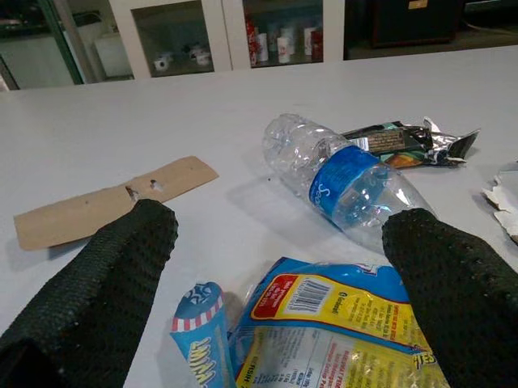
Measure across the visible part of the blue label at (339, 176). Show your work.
Actual size ≈ 4.5 cm
Edge pixels: (314, 204), (363, 150)
Apparent size = √((363 − 314)² + (204 − 150)²) = 73 px
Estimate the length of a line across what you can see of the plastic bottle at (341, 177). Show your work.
Actual size ≈ 4.6 cm
Edge pixels: (317, 208), (363, 151)
Apparent size = √((363 − 317)² + (208 − 151)²) = 73 px
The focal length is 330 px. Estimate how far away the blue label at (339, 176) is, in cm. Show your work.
Depth = focal length × actual size ÷ apparent size = 330 × 4.5 ÷ 73 = 20.3 cm
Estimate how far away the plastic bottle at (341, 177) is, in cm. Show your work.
Depth = focal length × actual size ÷ apparent size = 330 × 4.6 ÷ 73 = 20.8 cm
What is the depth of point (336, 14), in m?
0.89
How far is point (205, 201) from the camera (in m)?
0.27
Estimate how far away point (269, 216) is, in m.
0.24
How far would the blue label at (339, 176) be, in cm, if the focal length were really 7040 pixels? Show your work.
Depth = focal length × actual size ÷ apparent size = 7040 × 4.5 ÷ 73 = 434.0 cm
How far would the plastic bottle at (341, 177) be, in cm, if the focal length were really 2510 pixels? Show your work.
Depth = focal length × actual size ÷ apparent size = 2510 × 4.6 ÷ 73 = 158.2 cm
